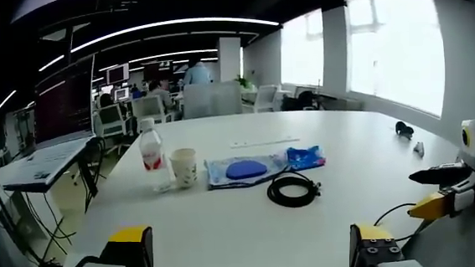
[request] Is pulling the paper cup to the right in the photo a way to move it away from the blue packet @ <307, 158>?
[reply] no
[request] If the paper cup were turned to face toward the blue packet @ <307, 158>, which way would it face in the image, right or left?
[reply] right
